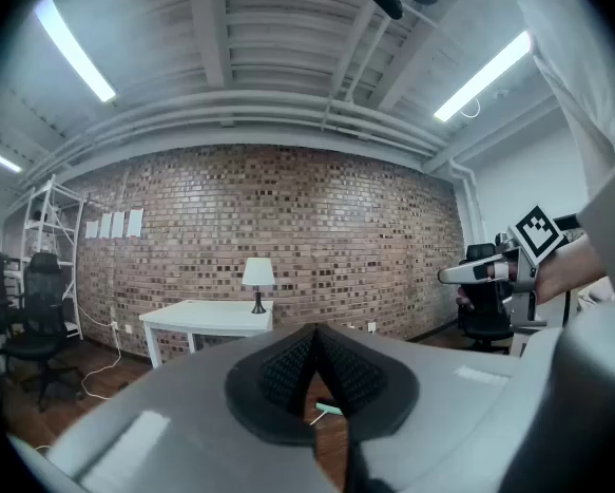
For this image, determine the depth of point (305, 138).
1.66 m
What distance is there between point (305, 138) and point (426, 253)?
2.10 m
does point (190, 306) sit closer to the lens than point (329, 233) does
Yes
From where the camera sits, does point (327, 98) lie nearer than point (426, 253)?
Yes
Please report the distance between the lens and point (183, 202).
1.33 m
